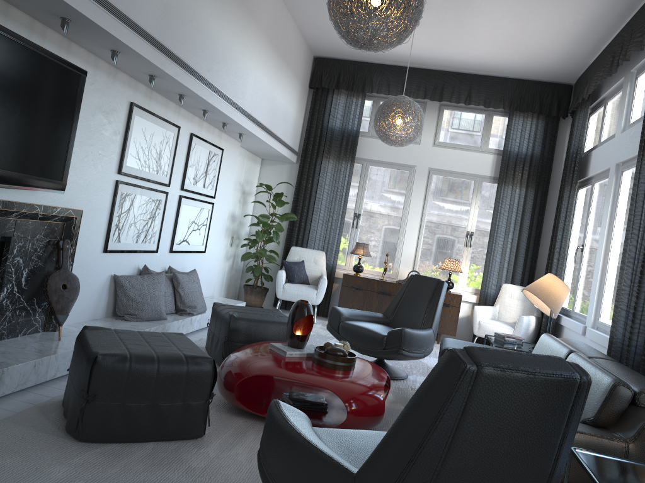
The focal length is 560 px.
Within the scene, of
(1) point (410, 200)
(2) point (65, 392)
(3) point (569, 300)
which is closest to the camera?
(2) point (65, 392)

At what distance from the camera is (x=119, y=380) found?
234 cm

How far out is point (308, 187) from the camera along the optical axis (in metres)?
7.15

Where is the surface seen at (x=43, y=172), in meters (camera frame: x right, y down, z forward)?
(-1.52, -0.26, 3.03)

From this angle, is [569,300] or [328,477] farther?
[569,300]

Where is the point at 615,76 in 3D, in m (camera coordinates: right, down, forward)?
(2.84, -1.39, 5.41)

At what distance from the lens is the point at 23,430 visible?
91.5 inches

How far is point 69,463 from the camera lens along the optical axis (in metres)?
2.10

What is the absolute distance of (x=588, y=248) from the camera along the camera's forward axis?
18.3 ft

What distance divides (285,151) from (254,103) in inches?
54.5

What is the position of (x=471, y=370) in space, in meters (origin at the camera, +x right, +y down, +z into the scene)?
(0.33, 0.33, 1.22)

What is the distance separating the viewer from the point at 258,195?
7.41m

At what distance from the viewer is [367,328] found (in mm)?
4326

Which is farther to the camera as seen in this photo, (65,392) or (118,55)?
(118,55)

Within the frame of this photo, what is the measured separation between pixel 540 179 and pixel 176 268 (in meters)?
4.34

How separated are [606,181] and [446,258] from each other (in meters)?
1.93

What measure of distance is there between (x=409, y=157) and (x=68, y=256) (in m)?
4.67

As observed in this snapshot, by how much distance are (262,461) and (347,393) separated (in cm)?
111

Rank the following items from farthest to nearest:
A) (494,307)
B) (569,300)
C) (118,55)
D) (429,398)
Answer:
(494,307) → (569,300) → (118,55) → (429,398)

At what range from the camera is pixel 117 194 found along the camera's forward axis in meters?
3.96

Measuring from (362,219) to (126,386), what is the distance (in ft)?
16.6

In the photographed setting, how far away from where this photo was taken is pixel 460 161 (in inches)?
274
